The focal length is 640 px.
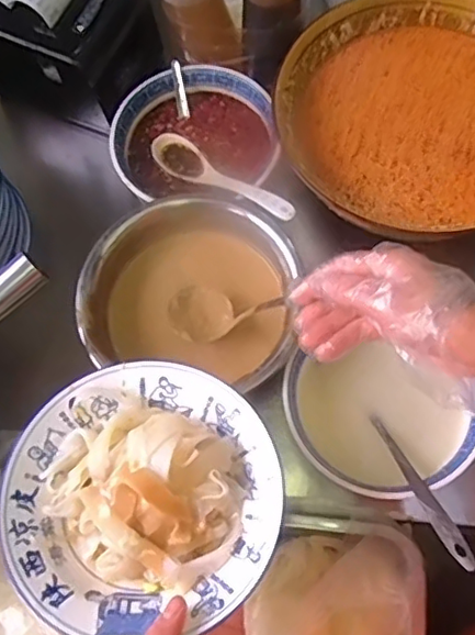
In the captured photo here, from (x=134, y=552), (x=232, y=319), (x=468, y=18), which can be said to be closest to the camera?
(x=134, y=552)

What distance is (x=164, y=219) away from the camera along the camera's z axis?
62.5 cm

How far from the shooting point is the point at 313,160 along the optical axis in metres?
0.65

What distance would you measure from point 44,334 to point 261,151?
1.205 ft

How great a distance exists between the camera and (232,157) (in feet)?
2.31

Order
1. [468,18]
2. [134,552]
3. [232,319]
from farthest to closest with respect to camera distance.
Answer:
[468,18] > [232,319] > [134,552]

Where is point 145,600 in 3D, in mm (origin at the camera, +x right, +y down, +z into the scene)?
(-64, 198, 447)

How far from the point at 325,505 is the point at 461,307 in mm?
252

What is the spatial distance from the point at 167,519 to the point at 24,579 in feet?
0.34

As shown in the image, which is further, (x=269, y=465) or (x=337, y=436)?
(x=337, y=436)

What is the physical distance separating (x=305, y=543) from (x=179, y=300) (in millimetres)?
250

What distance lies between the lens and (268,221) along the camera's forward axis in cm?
62.4

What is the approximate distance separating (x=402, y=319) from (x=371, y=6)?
1.403 feet

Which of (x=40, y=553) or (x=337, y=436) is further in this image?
(x=337, y=436)

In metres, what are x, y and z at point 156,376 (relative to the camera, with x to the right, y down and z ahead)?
(-0.063, 0.046, 0.502)

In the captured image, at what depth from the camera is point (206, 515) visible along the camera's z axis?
1.508 ft

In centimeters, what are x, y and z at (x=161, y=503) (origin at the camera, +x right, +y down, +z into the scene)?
(-5.3, 13.0, 44.6)

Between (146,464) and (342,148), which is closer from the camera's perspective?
(146,464)

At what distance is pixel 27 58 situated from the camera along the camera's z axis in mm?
705

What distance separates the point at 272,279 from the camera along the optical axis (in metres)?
0.64

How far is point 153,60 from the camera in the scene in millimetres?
809

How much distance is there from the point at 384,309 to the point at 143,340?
28.3 centimetres

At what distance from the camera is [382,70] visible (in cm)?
69.4
